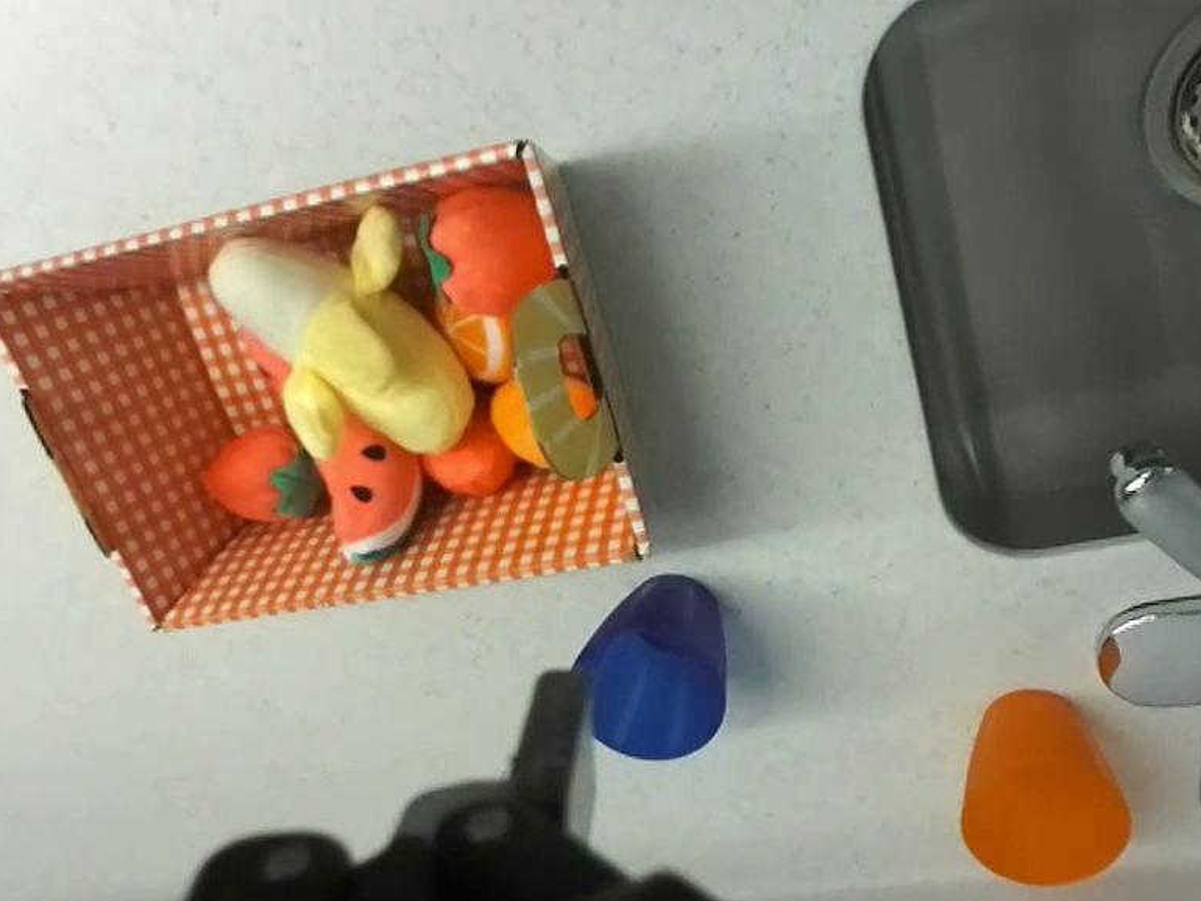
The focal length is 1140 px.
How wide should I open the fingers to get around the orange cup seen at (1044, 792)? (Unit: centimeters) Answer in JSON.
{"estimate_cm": 7.3}
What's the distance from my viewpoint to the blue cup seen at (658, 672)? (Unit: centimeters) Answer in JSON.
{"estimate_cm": 62.5}
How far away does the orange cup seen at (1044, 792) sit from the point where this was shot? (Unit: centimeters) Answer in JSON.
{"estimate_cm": 53.8}
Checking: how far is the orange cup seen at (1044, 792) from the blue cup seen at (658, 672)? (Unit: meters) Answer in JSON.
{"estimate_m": 0.207}
